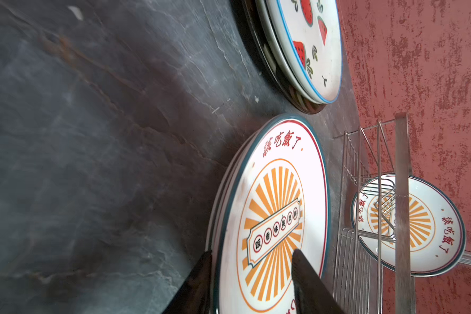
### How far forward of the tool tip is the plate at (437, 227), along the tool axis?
0.184 m from the fingertips.

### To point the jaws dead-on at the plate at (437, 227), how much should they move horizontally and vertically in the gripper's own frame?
You'd move 0.358 m to the right and 0.176 m down.

